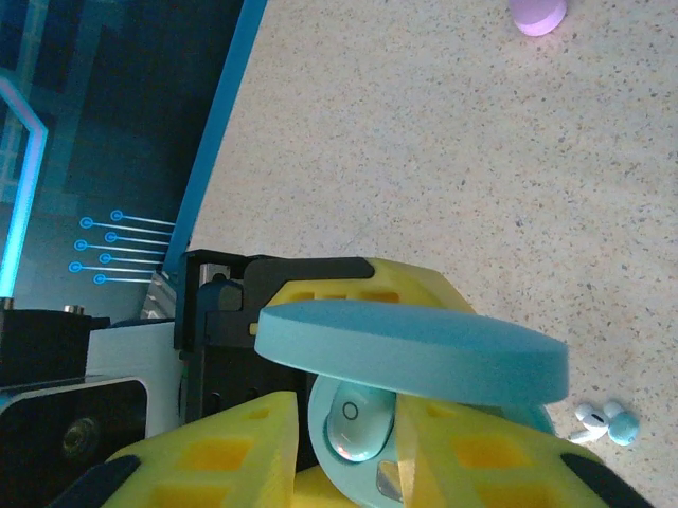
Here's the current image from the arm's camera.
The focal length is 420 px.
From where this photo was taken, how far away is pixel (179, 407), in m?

0.138 m.

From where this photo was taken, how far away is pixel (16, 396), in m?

0.076 m.

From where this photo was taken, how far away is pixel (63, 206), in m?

0.586 m.

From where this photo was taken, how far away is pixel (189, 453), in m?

0.068 m.

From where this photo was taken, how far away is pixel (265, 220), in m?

0.550 m.

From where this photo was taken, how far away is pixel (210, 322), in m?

0.126 m.

